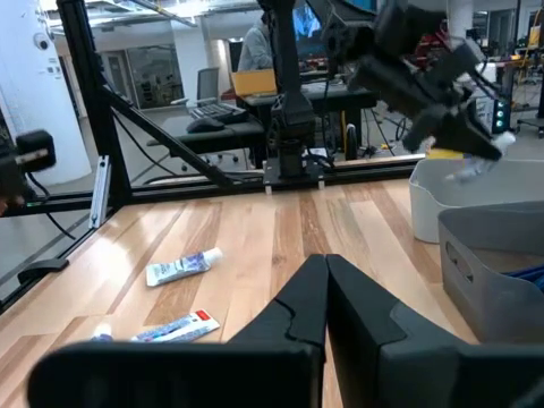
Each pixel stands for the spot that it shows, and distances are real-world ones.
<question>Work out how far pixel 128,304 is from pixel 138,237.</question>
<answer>19.9 cm</answer>
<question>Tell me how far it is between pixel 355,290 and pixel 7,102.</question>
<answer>423.5 cm</answer>
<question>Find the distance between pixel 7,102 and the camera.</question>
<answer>343.4 cm</answer>
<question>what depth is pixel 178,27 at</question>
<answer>416.9 cm</answer>
